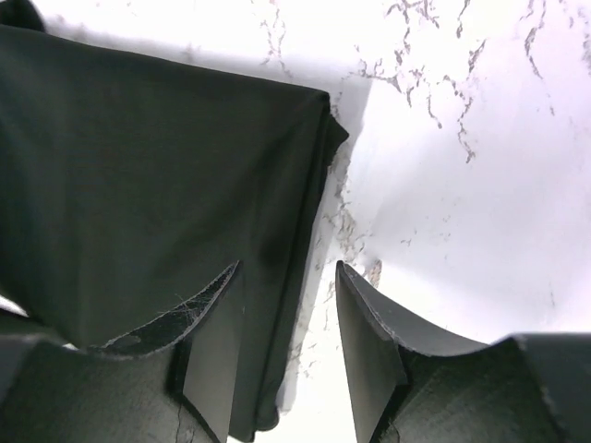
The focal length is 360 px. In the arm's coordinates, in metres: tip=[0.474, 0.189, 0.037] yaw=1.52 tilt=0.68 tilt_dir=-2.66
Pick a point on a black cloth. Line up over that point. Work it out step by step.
Black cloth: at (152, 173)
Going straight down, the gripper lands at: (305, 255)
Gap right in the picture ≈ -0.081 m
Gap up in the picture ≈ 0.034 m
Picture right, in the arm's axes = (cos(yaw), sin(yaw)) = (cos(1.52), sin(1.52)) = (0.051, 0.999)
Picture up, in the arm's axes = (-sin(yaw), cos(yaw)) = (-0.999, 0.051)
Move = gap right · picture right + gap up · picture up = -0.081 · (0.051, 0.999) + 0.034 · (-0.999, 0.051) = (-0.038, -0.079) m
New position = tip + move = (0.474, 0.189) + (-0.038, -0.079) = (0.436, 0.110) m
Distance to move = √((-0.038)² + (-0.079)²) = 0.088 m
Already lined up (within 0.02 m)? 0.088 ≥ 0.02, so no
